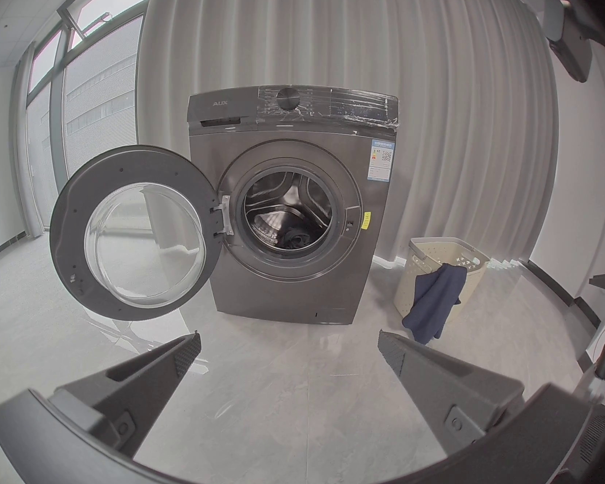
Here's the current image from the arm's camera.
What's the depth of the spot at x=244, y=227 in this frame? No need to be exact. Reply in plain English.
Somewhere near 597 mm.
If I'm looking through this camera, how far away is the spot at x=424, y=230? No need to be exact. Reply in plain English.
Estimated at 1128 mm.
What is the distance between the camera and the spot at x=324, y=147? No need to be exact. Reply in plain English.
I'd say 465 mm.
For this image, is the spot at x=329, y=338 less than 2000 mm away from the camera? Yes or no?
Yes.
